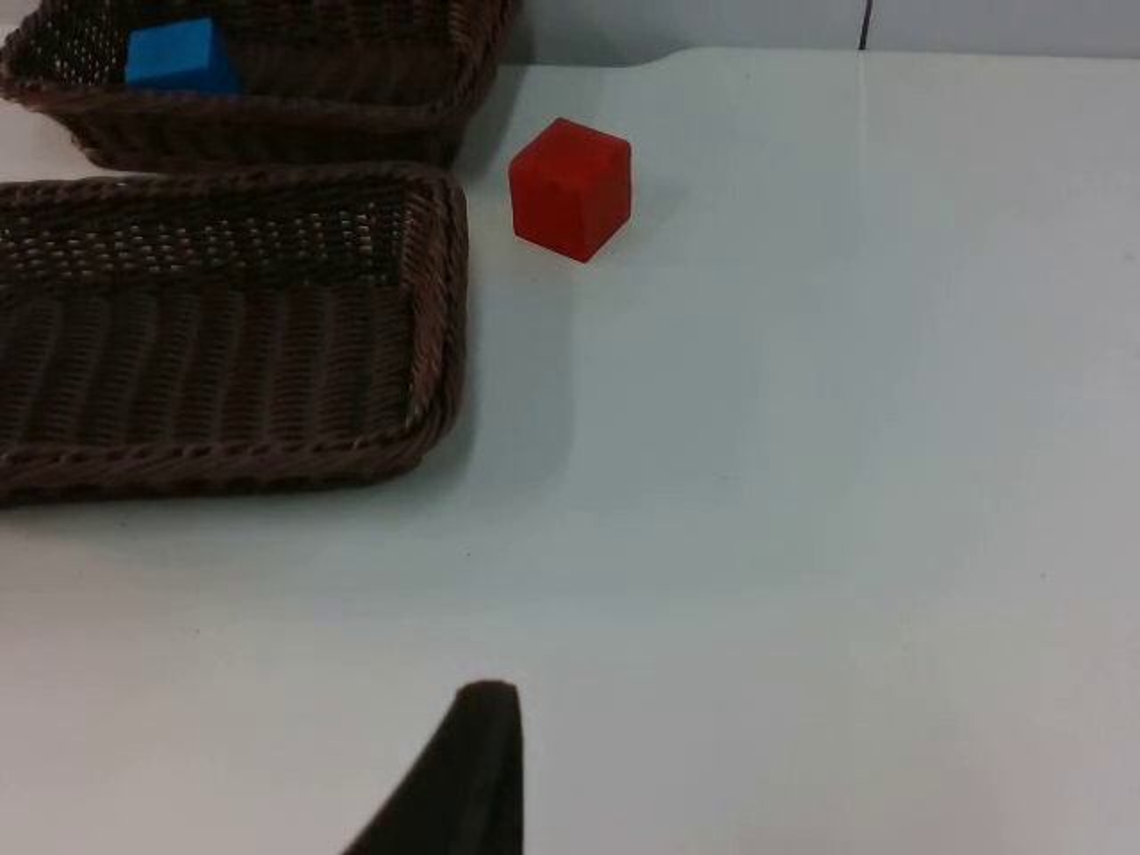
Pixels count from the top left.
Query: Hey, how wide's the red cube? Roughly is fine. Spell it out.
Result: eight centimetres
